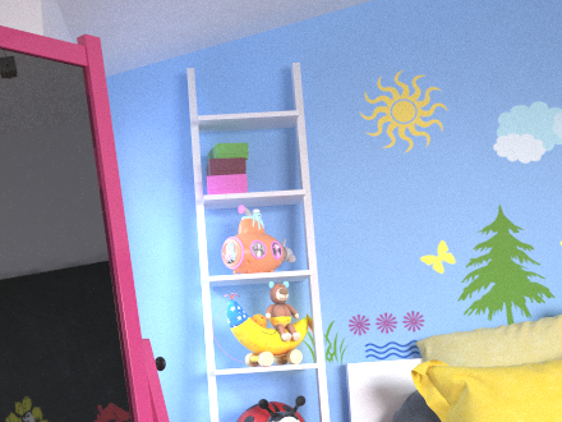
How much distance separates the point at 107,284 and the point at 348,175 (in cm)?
199

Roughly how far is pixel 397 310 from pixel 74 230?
2061 millimetres

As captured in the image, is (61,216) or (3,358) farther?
(61,216)

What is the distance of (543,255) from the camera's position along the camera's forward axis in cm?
405

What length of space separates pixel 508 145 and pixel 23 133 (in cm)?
239

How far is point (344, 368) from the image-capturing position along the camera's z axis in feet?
12.9

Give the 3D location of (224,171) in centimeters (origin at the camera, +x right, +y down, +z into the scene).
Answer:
(-19, -13, 380)

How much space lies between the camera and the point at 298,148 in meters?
3.95

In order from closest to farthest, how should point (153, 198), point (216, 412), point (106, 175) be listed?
point (106, 175) < point (216, 412) < point (153, 198)

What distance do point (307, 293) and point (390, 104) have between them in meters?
0.73

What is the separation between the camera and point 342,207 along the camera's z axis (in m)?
4.02

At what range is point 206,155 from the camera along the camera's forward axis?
4.01 metres

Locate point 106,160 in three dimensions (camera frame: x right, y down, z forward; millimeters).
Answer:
(-335, -95, 2209)

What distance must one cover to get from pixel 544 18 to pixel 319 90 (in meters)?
0.85

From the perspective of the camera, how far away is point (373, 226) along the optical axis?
402cm

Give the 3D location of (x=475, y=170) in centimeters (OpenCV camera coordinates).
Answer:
(69, -14, 407)

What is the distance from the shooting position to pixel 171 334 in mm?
3921

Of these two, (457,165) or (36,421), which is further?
(457,165)

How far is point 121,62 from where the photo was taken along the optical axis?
391cm

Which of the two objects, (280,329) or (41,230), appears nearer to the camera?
(41,230)

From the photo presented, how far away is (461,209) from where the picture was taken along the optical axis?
4.05 m

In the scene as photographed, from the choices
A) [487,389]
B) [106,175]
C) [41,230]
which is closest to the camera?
[41,230]

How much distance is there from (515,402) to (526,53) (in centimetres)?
141
